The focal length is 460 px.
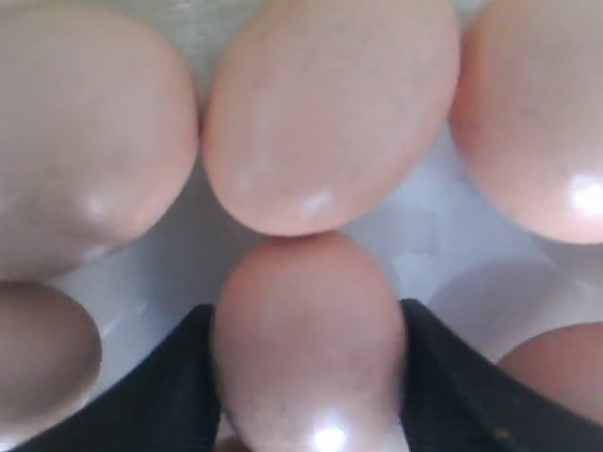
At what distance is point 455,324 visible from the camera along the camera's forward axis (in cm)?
14.0

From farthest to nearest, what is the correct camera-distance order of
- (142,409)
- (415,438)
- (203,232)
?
1. (203,232)
2. (415,438)
3. (142,409)

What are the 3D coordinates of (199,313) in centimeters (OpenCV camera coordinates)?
(-2.4, 2.5, 10.9)

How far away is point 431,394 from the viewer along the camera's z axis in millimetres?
89

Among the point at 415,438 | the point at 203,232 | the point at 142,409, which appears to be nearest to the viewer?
the point at 142,409

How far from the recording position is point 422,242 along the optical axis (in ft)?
0.43

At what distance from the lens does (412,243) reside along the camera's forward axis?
0.429 ft

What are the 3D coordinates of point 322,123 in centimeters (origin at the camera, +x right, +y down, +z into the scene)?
(0.4, -1.5, 8.1)

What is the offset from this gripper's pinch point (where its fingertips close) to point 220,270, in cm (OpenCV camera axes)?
(-2.3, -1.7, 0.4)

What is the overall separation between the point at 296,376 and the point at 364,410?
0.01m

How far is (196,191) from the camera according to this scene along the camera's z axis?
11.8 centimetres

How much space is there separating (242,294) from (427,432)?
0.04 metres

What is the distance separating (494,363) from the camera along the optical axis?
14.5 cm

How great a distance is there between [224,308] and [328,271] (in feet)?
0.08

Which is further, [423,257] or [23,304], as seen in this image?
[423,257]

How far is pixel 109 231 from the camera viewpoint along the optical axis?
0.08 meters

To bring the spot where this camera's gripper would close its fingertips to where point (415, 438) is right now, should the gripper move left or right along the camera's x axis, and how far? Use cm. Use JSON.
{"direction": "right", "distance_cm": 2.3}

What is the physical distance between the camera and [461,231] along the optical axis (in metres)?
0.13

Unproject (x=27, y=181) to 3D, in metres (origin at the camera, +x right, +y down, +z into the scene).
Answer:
(-0.043, -0.004, 0.074)

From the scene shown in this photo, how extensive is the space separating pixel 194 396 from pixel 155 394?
16 mm

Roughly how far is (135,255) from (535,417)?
95 mm

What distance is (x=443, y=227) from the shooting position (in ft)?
0.43

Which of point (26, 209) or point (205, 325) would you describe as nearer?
point (26, 209)

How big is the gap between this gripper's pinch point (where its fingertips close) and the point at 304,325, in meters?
0.04

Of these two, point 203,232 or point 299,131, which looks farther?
point 203,232

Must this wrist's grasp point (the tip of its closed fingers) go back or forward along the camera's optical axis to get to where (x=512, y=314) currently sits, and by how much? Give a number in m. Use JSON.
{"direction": "forward", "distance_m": 0.021}
